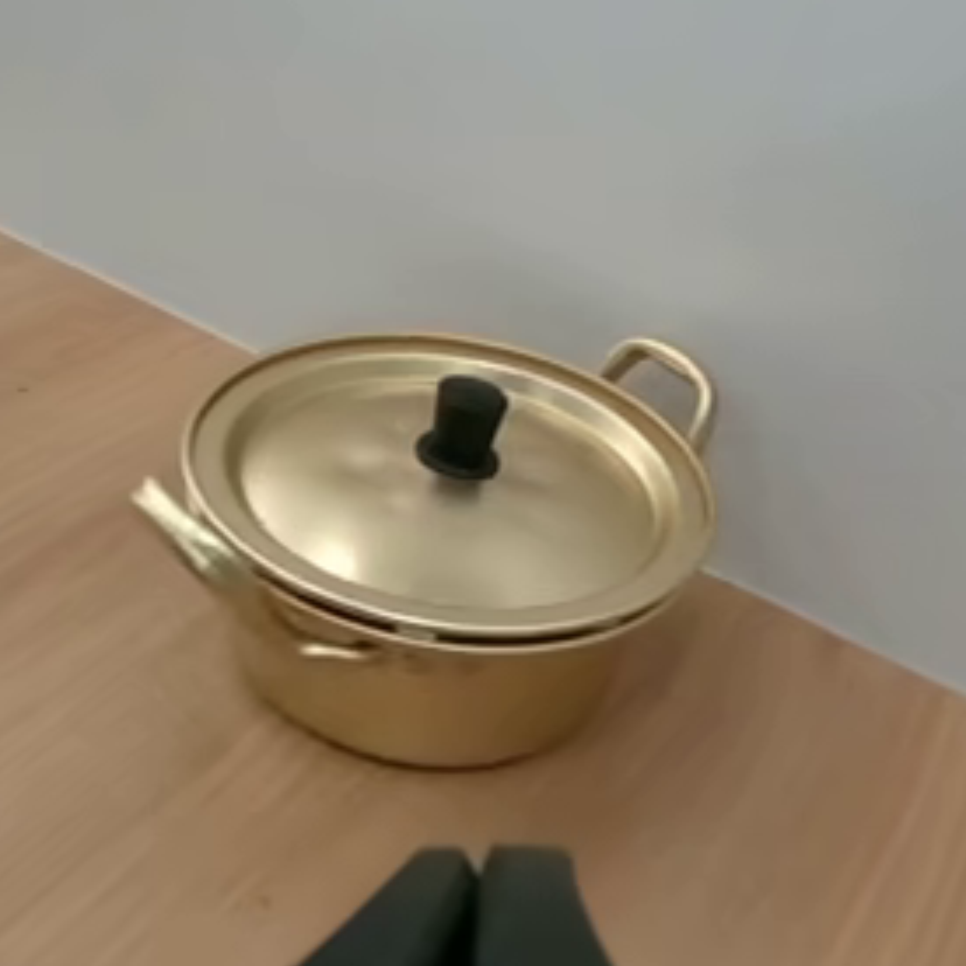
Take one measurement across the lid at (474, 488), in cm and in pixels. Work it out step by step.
Real span: about 16.3 cm
Edge pixels: (190, 488), (708, 488)
Span in pixels = 708 - 190 = 518 px
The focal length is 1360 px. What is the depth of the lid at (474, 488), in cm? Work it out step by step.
Depth = focal length * real span / span in pixels = 1360 * 16.3 / 518 = 42.8 cm
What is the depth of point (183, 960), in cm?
35.1
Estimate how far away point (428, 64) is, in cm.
50.7
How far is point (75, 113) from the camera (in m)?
0.60
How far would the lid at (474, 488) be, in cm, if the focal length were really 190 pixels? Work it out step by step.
Depth = focal length * real span / span in pixels = 190 * 16.3 / 518 = 6.0 cm
